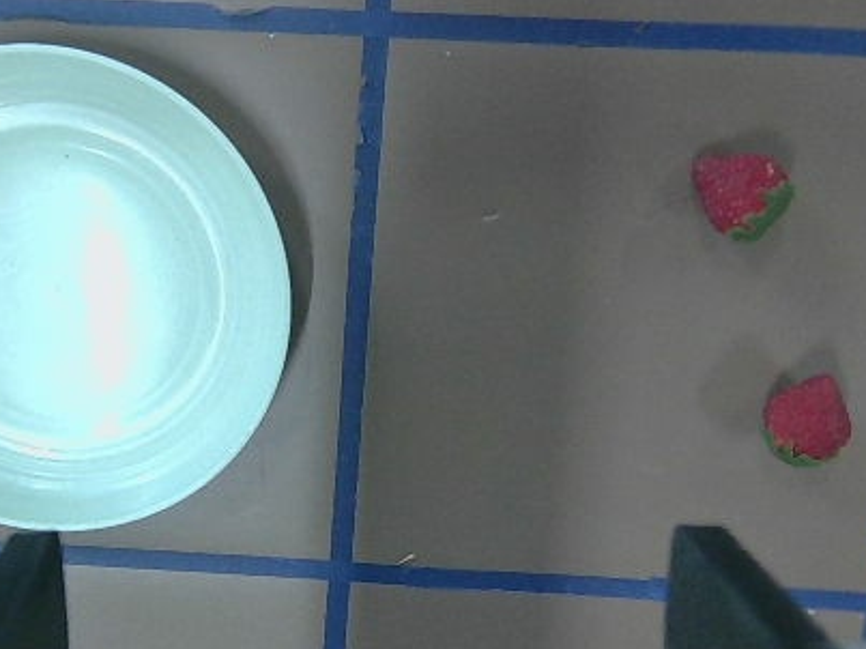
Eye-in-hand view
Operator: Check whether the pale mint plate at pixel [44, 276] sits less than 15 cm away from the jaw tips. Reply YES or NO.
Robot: NO
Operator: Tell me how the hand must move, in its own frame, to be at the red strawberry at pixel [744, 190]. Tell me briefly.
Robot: Head 14.9 cm to the right, 3.7 cm up and 22.4 cm forward.
